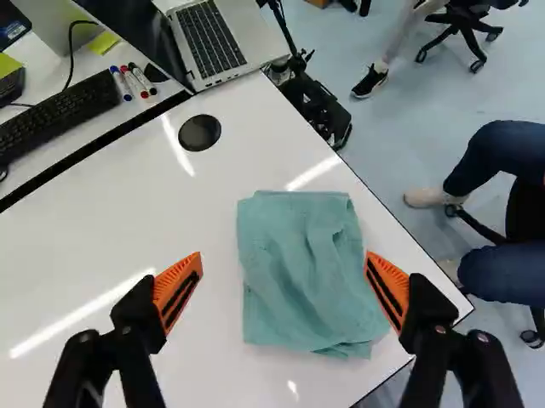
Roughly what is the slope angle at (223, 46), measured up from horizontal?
1 degree

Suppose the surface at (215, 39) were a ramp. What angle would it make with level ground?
0 degrees

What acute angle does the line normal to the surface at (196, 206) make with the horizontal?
90 degrees

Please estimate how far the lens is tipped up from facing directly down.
22 degrees

